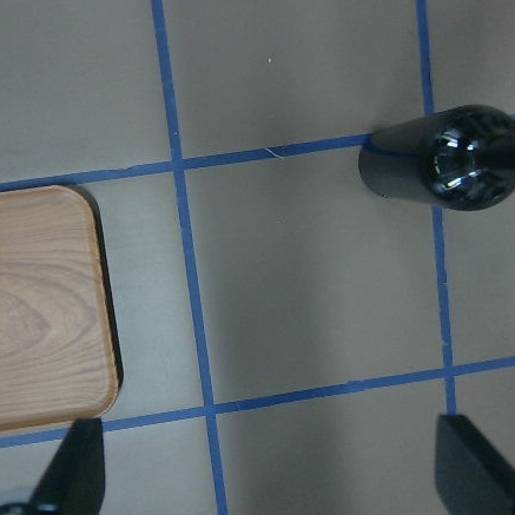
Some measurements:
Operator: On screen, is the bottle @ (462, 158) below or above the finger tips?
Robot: Above
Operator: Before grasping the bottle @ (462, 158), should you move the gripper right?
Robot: Yes
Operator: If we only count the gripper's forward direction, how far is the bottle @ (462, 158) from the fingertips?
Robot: 0.204 m
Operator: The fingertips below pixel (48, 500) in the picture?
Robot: No
